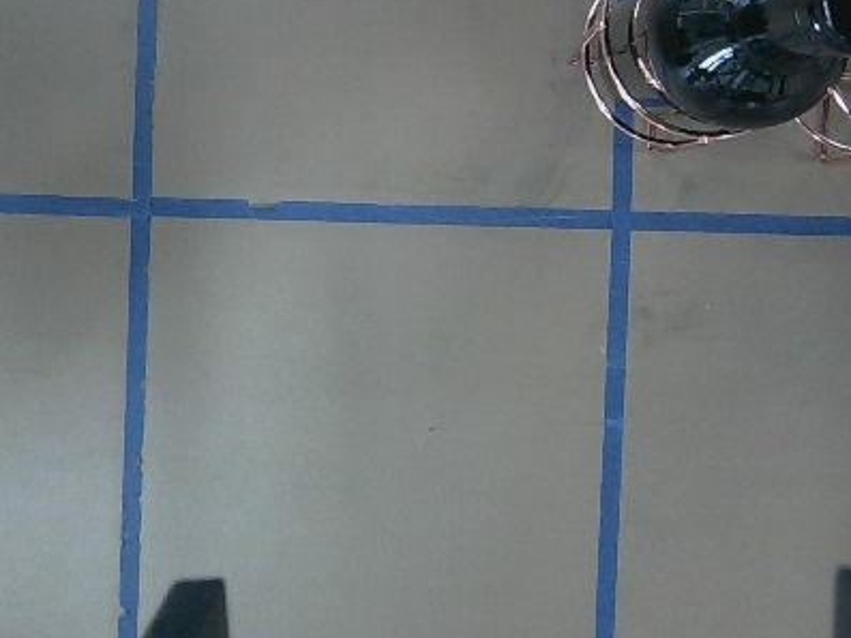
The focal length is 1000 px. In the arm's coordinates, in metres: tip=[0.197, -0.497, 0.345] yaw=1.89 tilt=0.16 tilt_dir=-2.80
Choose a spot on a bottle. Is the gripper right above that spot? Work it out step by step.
Bottle: pixel (749, 26)
Going straight down, the gripper lands at: (480, 372)
Error right in the image ≈ 0.084 m
Error up in the image ≈ 0.127 m
Image right, in the arm's axes = (cos(yaw), sin(yaw)) = (cos(1.89), sin(1.89)) = (-0.314, 0.949)
Image up, in the arm's axes = (-sin(yaw), cos(yaw)) = (-0.949, -0.314)
Move = error right · image right + error up · image up = 0.084 · (-0.314, 0.949) + 0.127 · (-0.949, -0.314) = (-0.147, 0.040) m
Target = tip + move = (0.197, -0.497) + (-0.147, 0.040) = (0.050, -0.457) m
Length of the move = √((-0.147)² + 0.040²) = 0.152 m
Lined up (within 0.02 m)? 0.152 ≥ 0.02, so no
